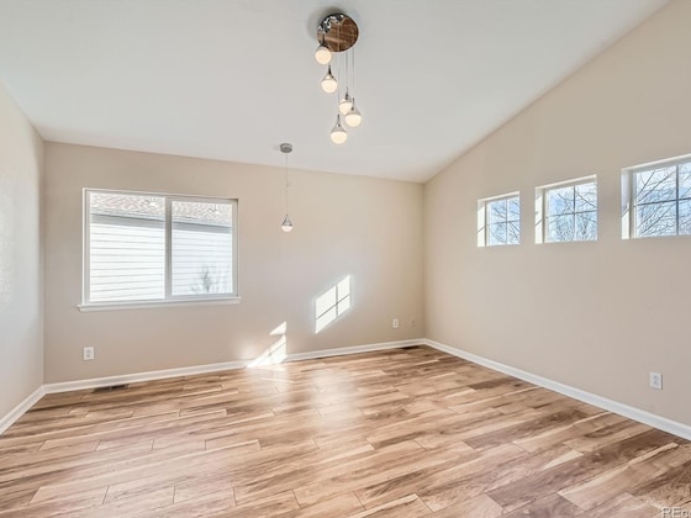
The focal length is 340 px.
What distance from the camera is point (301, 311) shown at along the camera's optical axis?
453 cm

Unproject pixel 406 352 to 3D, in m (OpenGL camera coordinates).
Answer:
(0.88, -1.34, -4.86)

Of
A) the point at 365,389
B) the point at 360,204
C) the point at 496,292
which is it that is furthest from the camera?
the point at 360,204

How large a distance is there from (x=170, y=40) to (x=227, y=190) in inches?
73.3

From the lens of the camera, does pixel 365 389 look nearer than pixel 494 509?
No

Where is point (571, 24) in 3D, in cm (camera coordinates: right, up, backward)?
(177, 184, -265)

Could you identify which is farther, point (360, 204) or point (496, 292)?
point (360, 204)

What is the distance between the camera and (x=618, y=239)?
2.90 m

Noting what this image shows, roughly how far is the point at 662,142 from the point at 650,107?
31 cm

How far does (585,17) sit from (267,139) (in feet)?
9.85

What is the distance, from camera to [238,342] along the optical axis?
418 cm

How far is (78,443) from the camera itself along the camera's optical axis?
8.10 feet

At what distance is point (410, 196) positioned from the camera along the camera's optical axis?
5246 millimetres

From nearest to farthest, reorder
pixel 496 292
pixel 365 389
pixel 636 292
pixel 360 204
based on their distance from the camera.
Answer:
1. pixel 636 292
2. pixel 365 389
3. pixel 496 292
4. pixel 360 204

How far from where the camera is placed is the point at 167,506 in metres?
1.81

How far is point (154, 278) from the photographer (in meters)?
3.89

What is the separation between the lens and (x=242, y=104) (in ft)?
10.4

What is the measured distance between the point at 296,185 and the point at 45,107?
99.0 inches

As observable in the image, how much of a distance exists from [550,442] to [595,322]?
1268mm

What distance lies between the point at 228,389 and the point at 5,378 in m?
1.74

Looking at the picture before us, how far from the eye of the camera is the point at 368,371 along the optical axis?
401 cm

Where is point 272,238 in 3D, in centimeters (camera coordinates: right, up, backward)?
(-94, 26, -436)

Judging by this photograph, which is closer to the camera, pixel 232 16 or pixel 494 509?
pixel 494 509
